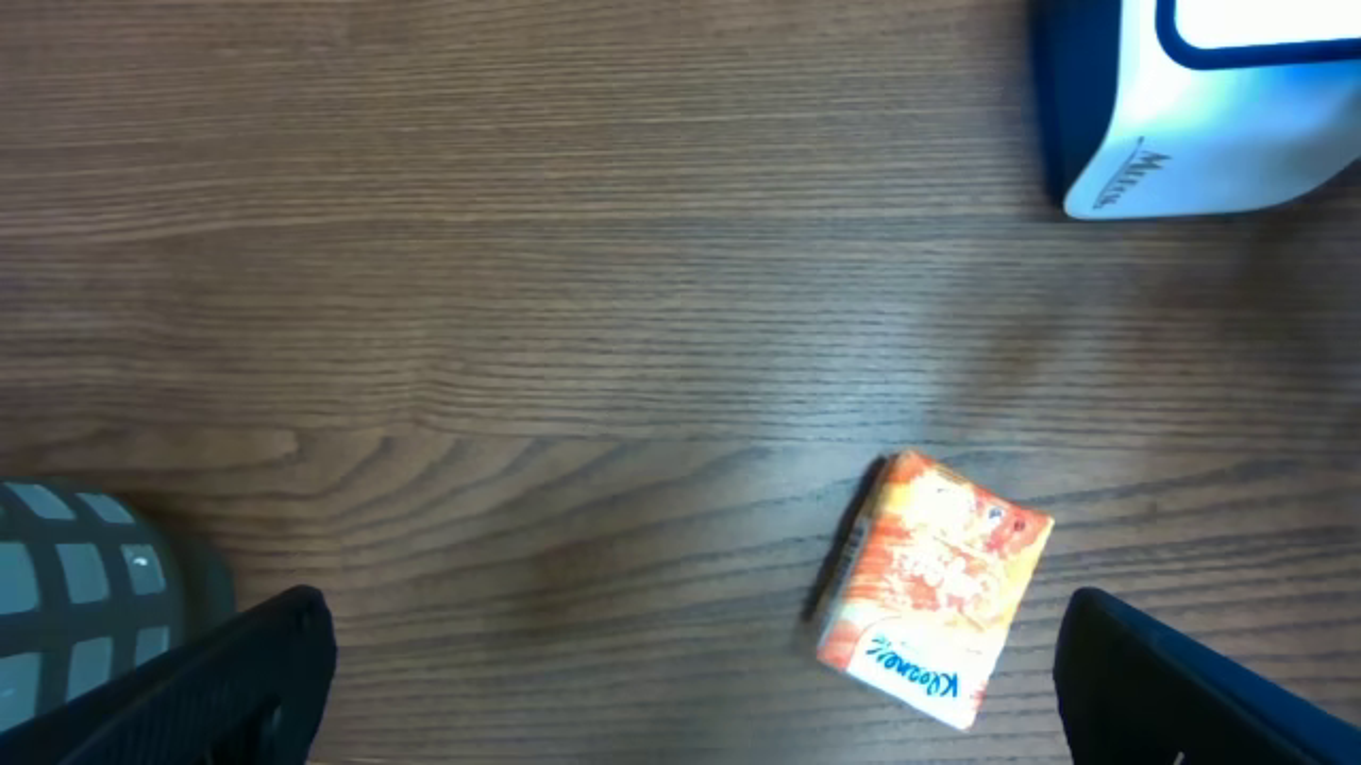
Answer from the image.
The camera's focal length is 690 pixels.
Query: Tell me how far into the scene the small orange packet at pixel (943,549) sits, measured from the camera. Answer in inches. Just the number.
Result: 8.7
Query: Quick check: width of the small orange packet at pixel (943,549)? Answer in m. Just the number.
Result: 0.056
